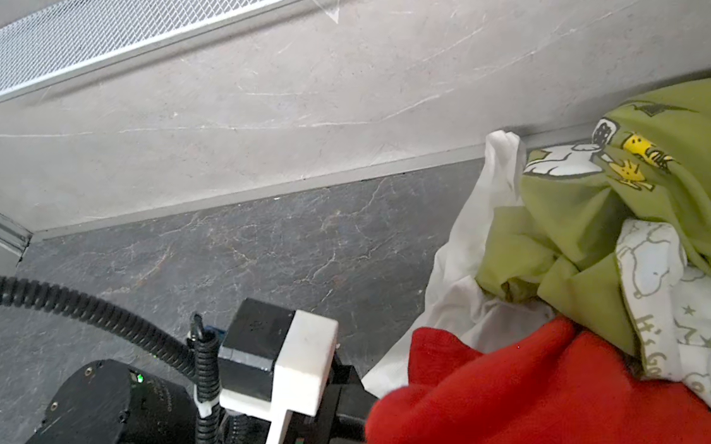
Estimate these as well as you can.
Is the point at (128, 284) or the point at (116, 84) the nearer one? Tell me briefly. Answer: The point at (116, 84), by the look of it.
Is the point at (598, 278) or the point at (7, 191) the nearer one? Tell me briefly. Answer: The point at (598, 278), by the look of it.
Is the point at (101, 437) or the point at (110, 147) the nearer one? Tell me briefly. Answer: The point at (101, 437), by the look of it.
Is the separation between the point at (85, 45) and the camera under 0.29 m? Answer: no
How far does the point at (116, 84) sit from the point at (110, 147), in m? Tell me briefly. Answer: That's roughly 0.123 m.
Taking depth into account, what's the distance between the point at (101, 437) and the point at (85, 45), in m? Tell me briefly. Answer: roughly 0.307 m
dist the point at (598, 278) to the point at (128, 284), in m? Tell me briefly. Answer: Somewhere around 0.627 m.
